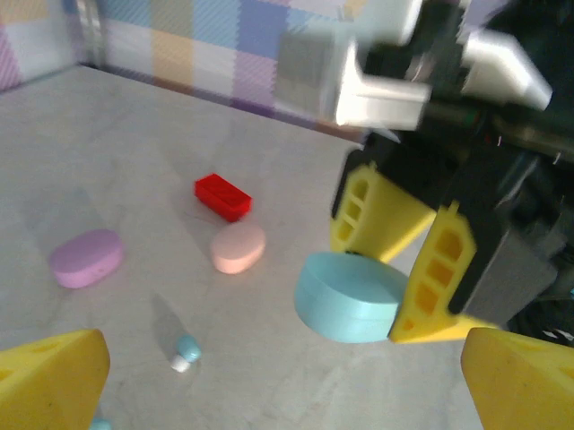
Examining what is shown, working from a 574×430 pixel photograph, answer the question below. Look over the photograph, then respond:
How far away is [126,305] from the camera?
0.968ft

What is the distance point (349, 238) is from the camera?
6.83 inches

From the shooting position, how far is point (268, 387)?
0.861 feet

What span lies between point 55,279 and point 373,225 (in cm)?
28.0

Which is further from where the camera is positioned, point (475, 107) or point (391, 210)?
point (391, 210)

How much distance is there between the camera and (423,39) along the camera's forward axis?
0.090 m

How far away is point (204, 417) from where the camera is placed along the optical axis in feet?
0.787

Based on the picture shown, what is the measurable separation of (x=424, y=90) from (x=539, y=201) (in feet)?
0.224

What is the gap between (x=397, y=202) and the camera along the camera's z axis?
0.551 ft

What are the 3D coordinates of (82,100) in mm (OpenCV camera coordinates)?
(-320, -185, 559)

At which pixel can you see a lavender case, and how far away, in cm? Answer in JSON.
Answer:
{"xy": [86, 258], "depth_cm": 29.5}

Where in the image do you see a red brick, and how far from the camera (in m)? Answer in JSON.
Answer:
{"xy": [222, 196], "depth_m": 0.396}

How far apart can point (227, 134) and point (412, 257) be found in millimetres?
327

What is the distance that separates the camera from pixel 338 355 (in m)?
0.292

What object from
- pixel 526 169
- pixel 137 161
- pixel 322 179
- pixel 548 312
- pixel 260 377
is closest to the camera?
pixel 526 169

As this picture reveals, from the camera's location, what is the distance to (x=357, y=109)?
3.64 inches

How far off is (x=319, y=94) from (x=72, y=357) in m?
0.089

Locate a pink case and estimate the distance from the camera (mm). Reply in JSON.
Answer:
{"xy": [238, 247], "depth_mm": 336}

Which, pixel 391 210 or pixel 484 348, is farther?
pixel 391 210

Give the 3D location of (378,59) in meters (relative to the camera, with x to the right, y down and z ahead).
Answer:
(0.024, -0.040, 0.089)
